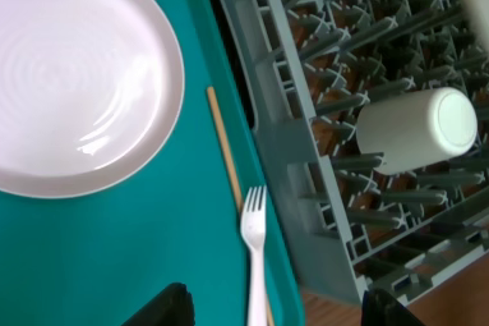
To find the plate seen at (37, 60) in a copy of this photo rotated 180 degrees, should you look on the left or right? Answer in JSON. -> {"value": "right"}
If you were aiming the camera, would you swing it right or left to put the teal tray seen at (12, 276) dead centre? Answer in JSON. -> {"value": "left"}
